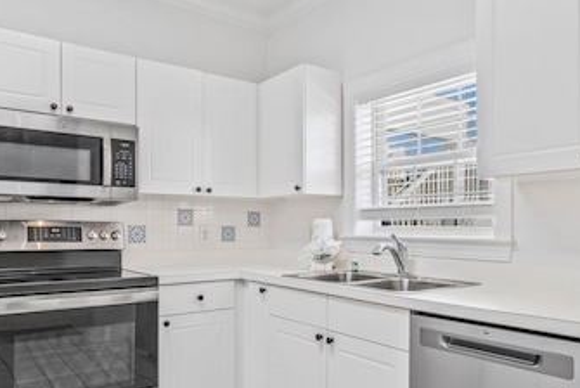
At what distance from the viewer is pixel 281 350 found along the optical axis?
244 centimetres

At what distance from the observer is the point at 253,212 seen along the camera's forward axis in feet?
11.7

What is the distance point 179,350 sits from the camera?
254cm

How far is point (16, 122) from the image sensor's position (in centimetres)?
238

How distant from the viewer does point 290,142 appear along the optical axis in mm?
3004

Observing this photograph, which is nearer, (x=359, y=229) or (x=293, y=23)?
(x=359, y=229)

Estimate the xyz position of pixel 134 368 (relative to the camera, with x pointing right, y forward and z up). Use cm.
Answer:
(-76, 240, -85)

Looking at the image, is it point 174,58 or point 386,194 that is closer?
point 386,194

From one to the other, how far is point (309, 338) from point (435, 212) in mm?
902

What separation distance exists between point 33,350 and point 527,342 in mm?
1942

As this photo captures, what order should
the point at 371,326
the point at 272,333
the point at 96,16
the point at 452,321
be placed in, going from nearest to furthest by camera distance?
1. the point at 452,321
2. the point at 371,326
3. the point at 272,333
4. the point at 96,16

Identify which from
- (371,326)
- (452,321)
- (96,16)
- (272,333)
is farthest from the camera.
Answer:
(96,16)

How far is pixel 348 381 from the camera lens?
6.64 feet

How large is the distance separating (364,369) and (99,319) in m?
1.23

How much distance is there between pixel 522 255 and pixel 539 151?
524 mm

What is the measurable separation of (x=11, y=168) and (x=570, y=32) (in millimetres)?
2343

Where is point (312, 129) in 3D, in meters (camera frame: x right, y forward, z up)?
(0.13, 2.94, 0.37)

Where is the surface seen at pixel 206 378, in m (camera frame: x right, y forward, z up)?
(-0.44, 2.61, -0.99)

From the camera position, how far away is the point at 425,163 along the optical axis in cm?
261

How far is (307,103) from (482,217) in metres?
1.19

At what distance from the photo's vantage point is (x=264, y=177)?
3197mm

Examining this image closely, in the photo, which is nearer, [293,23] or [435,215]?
[435,215]

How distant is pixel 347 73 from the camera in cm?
306
